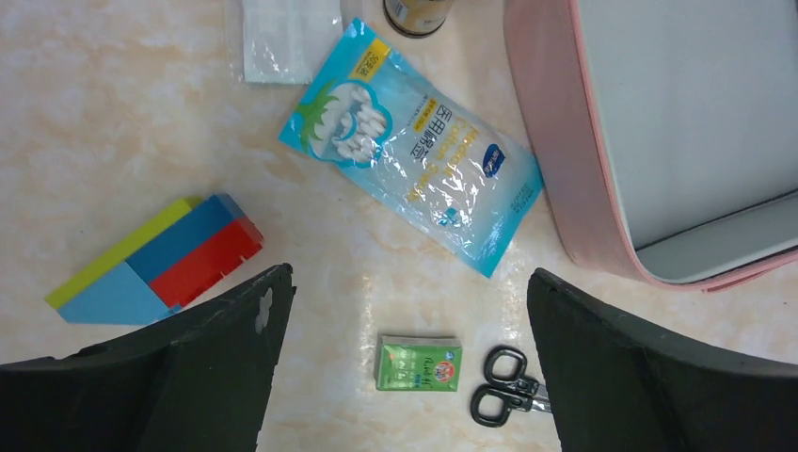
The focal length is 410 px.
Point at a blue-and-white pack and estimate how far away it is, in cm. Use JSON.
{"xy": [375, 122], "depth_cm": 26.5}
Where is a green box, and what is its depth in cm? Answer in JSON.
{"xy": [420, 362], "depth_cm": 28.3}
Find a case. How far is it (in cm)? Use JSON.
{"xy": [655, 80], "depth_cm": 30.3}
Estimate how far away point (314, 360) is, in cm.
28.9
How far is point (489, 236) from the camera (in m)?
0.292
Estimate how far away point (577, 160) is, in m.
0.254
